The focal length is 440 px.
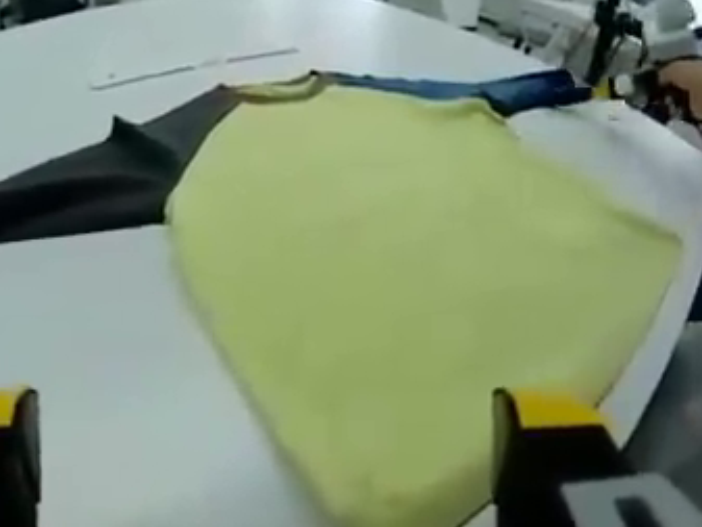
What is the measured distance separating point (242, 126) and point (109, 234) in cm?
17.0

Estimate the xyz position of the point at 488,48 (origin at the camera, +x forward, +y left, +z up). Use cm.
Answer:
(73.1, -27.5, 38.6)

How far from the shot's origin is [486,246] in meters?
0.296

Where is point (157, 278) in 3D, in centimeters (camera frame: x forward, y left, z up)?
(24.1, 11.2, -1.0)

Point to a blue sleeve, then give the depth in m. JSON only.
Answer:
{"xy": [482, 92], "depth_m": 0.506}

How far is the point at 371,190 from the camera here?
0.326 metres

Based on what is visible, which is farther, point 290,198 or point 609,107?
point 609,107

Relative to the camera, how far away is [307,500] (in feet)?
0.542

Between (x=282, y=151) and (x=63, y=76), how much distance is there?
37.4 centimetres

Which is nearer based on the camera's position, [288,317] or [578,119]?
[288,317]

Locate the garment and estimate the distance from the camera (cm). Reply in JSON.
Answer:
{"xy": [409, 263], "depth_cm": 27.5}

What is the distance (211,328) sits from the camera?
0.725 ft

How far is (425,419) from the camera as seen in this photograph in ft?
0.649

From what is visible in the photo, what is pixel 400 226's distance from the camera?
30.1 centimetres

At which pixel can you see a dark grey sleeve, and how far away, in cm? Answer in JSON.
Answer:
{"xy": [23, 221], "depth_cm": 24.4}

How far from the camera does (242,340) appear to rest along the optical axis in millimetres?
218

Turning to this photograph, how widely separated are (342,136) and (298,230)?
138 mm

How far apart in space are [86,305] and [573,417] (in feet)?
0.779

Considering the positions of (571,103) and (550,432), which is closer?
(550,432)

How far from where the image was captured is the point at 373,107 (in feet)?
1.431
